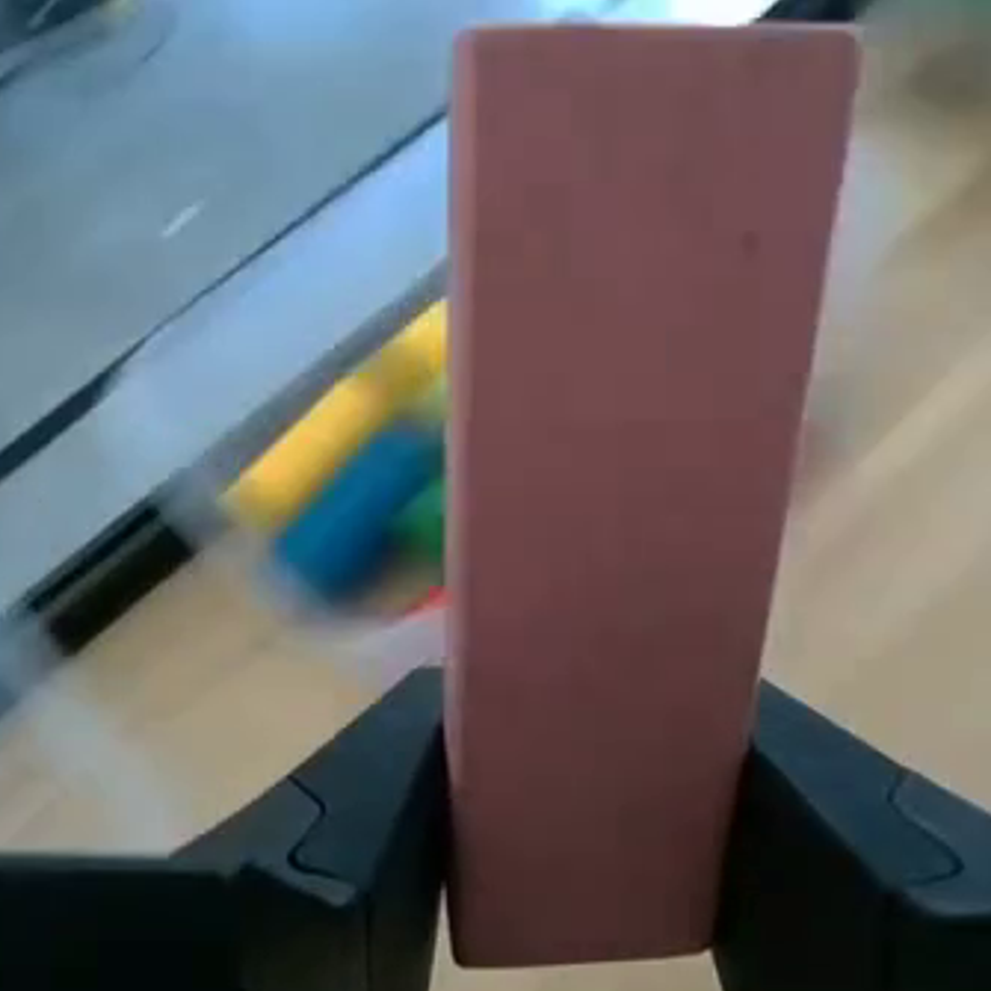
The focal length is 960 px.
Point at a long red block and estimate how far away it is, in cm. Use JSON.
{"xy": [649, 137], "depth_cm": 6.2}
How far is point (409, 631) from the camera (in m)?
0.261
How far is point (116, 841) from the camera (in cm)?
29.7
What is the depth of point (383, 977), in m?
0.060
